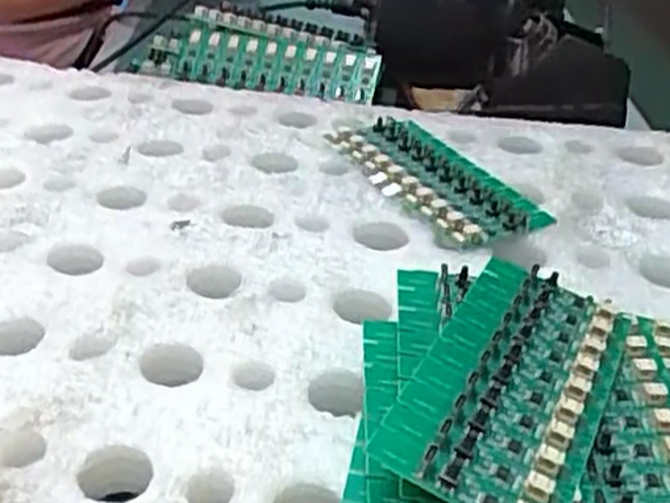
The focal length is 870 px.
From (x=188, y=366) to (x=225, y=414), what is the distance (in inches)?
1.27

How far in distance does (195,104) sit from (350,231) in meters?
0.18

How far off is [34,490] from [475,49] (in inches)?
21.97

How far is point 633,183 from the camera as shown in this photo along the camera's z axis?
0.50m

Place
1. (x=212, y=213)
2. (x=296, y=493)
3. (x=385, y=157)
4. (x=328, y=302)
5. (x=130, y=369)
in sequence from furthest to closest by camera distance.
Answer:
(x=385, y=157), (x=212, y=213), (x=328, y=302), (x=130, y=369), (x=296, y=493)

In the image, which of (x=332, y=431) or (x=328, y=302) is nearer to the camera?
(x=332, y=431)

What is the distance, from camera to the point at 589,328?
350mm

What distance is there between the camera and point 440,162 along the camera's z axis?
50.4 centimetres

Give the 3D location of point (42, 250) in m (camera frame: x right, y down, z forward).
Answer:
(-0.141, 0.000, 0.413)

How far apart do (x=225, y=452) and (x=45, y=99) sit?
33.8cm

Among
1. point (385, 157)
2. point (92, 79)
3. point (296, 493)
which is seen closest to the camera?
point (296, 493)

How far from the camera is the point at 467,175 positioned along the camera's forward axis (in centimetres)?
49.5

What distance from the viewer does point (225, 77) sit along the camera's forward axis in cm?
62.0

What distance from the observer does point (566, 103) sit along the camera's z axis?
60.9 centimetres

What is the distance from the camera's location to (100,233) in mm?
432

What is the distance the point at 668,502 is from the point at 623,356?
0.227 feet

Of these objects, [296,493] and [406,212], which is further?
[406,212]

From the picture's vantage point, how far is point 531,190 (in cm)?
49.6

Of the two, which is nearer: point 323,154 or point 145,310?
point 145,310

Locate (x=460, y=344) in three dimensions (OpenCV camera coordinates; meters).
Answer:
(0.046, 0.034, 0.319)

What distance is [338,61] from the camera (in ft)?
2.03

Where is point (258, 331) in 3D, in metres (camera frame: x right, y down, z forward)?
(-0.033, 0.034, 0.374)

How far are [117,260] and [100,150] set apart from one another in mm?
114
